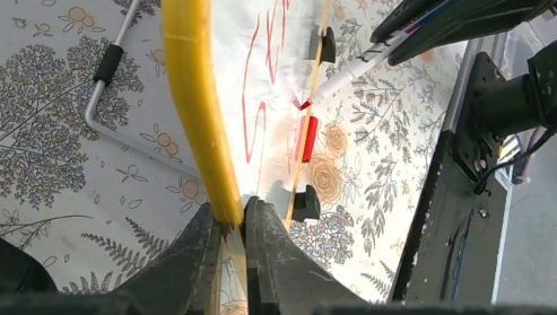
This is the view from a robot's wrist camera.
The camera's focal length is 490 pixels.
Which has the larger depth value, pixel [527, 207] or pixel [464, 213]? -> Pixel [527, 207]
Relative to pixel [301, 218], how far back does pixel [331, 20] sit? -> Approx. 12.9 cm
How long would a straight line from pixel [301, 218] to pixel [527, 207] be? -> Approx. 41.4 cm
Camera distance of pixel [58, 201]? -> Approx. 25.9 cm
At what distance from the camera does pixel [382, 107] appear? -> Approx. 48.7 cm
Give me the range from the camera to pixel [84, 33]. -> Approx. 29.7 cm
Q: distance between pixel [382, 107] and pixel [464, 213]? -> Approx. 15.0 cm
